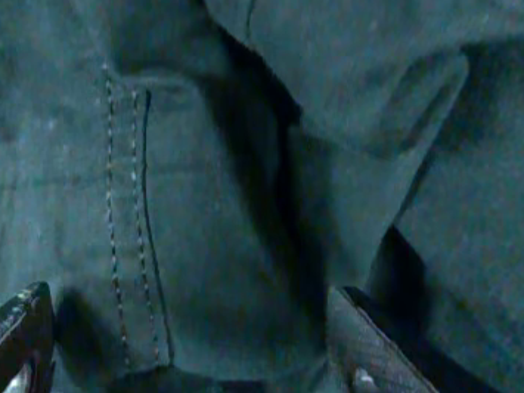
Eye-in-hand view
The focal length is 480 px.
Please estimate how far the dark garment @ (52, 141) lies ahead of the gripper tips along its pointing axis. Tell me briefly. Still 3.1 cm.
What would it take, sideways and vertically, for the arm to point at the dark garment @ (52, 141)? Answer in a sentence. Move 3.5 cm to the left and 2.1 cm up.
